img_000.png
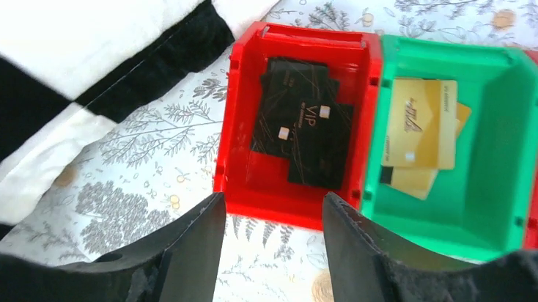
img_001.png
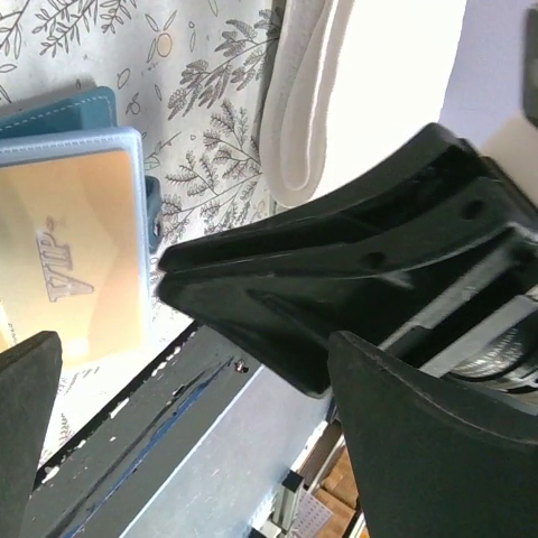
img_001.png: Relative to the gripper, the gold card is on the left.
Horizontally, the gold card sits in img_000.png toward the right.
